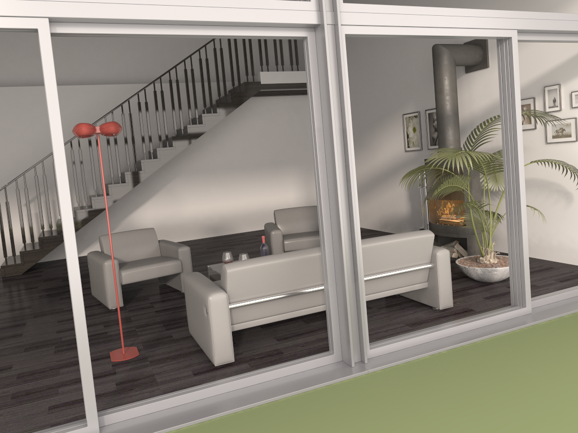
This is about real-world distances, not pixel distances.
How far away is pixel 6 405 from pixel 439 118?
5.16 m

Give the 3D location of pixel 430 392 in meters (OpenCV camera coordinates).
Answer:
(0.81, 1.12, 2.87)

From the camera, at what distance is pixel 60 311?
5320 millimetres

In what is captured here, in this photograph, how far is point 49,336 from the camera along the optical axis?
14.8ft

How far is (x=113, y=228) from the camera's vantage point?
9.07 meters

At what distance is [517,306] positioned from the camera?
397 centimetres

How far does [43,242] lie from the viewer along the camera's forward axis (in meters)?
7.74

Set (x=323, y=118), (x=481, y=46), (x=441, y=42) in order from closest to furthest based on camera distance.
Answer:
1. (x=323, y=118)
2. (x=481, y=46)
3. (x=441, y=42)

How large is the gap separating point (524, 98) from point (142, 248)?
4.73 metres

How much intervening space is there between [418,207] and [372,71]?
2457 mm

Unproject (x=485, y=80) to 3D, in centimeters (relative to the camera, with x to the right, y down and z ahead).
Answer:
(243, -145, 619)

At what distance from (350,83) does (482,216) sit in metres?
4.73

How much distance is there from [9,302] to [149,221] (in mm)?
3560

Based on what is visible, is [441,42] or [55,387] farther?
[441,42]

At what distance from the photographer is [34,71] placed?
9.37 metres

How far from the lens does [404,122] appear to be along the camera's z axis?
774 centimetres

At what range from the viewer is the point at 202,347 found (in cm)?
370

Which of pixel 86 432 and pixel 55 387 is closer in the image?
pixel 86 432

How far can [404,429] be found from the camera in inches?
98.9

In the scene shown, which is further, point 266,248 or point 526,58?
point 526,58

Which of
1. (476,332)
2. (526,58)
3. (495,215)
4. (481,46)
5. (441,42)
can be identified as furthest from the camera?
(441,42)

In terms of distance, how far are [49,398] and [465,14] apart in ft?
12.6

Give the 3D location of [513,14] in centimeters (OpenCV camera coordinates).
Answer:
(169, -137, 375)
